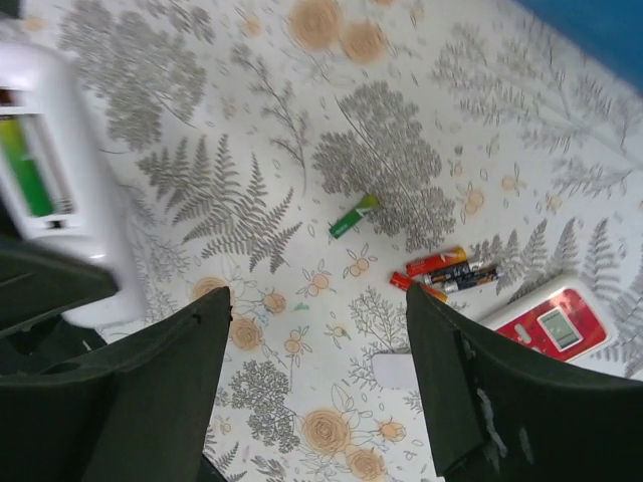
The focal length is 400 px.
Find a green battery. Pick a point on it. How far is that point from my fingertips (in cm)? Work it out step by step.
Where the fingertips would meet: pixel (318, 296), depth ≈ 14.9 cm
Green battery: pixel (369, 201), depth ≈ 29.3 cm
Ahead = object depth − fingertip depth = 29.3 − 14.9 = 14.4 cm
Right of the fingertips ≈ 3.6 cm
Down from the fingertips ≈ -5.2 cm
Distance = √(ahead² + right² + down²) = √(14.4² + 3.6² + (-5.2)²) = 15.7 cm
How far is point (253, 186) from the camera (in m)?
0.321
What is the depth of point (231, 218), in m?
0.329
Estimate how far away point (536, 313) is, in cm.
26.6
